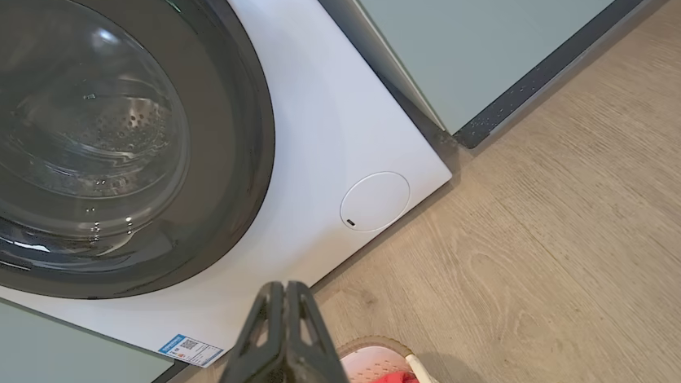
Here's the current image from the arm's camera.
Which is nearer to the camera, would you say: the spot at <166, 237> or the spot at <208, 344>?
spot at <166, 237>
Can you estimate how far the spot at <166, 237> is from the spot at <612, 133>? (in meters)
0.616
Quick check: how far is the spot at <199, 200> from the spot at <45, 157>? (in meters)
0.196
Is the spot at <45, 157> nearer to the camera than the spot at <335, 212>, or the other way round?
spot at <45, 157>
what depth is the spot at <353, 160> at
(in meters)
0.573
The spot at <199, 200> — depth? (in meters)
0.503
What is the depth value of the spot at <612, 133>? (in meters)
0.589
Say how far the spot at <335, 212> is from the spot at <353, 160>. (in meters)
0.090
